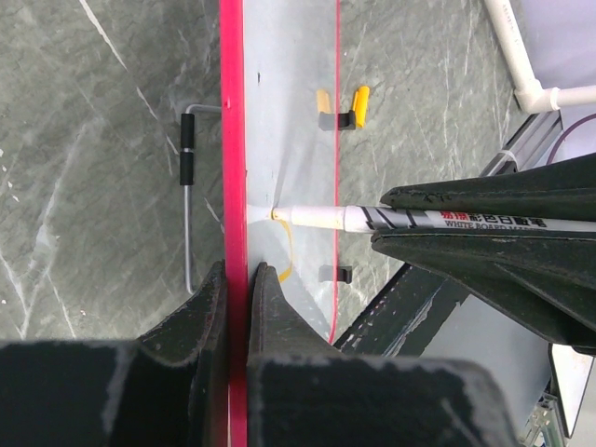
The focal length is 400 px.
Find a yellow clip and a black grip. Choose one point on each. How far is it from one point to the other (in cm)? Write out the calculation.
Yellow clip: pixel (362, 93), depth ≈ 41.1 cm
Black grip: pixel (187, 116), depth ≈ 31.3 cm
Difference in the image plane ≈ 16.8 cm
Depth difference = 41.1 - 31.3 = 9.8 cm
Straight-line distance = √(difference in the image plane² + depth difference²) = √(16.8² + 9.8²) = 19.4 cm
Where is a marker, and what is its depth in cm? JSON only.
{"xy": [354, 219], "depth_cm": 14.5}
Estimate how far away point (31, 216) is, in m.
0.26
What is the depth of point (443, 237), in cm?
12.5
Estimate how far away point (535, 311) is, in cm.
14.2
